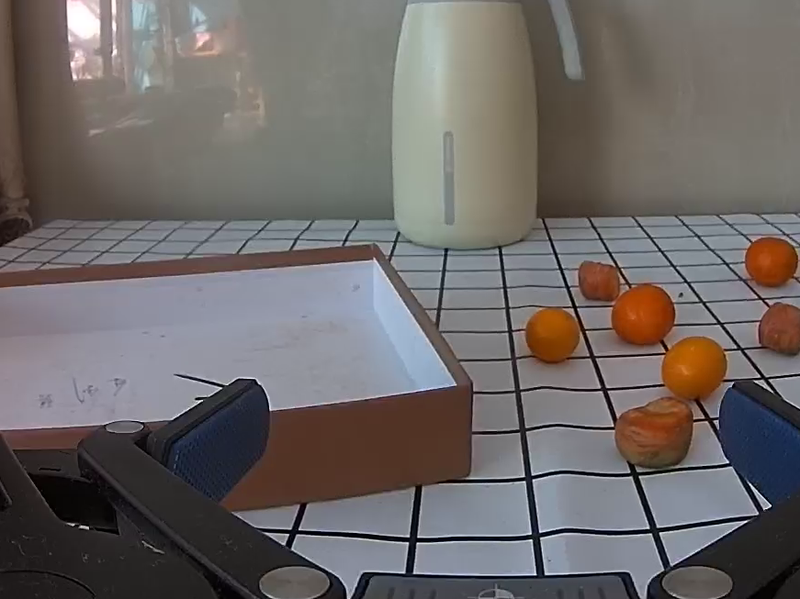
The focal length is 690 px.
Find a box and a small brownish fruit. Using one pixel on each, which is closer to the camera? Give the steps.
Box: at (39, 355), depth ≈ 37.1 cm
Small brownish fruit: at (652, 434), depth ≈ 29.1 cm
Depths: 29.1 < 37.1
Answer: small brownish fruit
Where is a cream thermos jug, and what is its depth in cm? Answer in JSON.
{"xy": [463, 123], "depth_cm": 59.0}
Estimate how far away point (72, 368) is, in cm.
36.1
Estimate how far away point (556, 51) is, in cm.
72.0
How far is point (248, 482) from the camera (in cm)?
25.7
